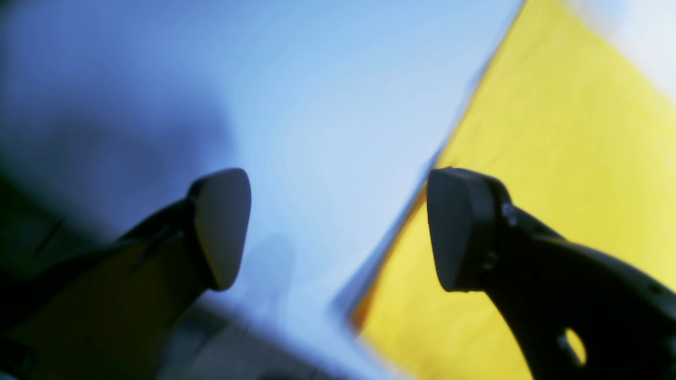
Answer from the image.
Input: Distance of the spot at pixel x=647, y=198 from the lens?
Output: 264 millimeters.
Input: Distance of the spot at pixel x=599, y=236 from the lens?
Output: 251 millimeters.
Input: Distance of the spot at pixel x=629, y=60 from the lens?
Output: 295 millimeters.
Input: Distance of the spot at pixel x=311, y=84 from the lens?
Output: 271 millimeters.
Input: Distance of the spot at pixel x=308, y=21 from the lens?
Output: 284 millimeters.
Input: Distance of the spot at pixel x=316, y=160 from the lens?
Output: 256 millimeters.
